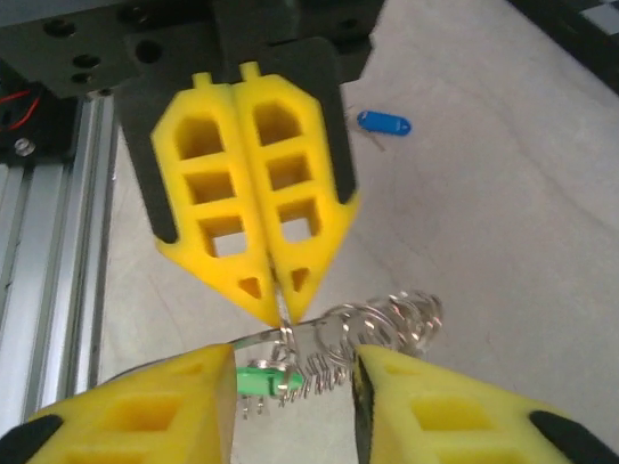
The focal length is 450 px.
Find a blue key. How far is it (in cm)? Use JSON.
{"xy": [384, 124], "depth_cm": 39.5}
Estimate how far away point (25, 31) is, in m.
0.100
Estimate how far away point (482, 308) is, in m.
0.315
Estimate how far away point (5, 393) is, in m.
0.264
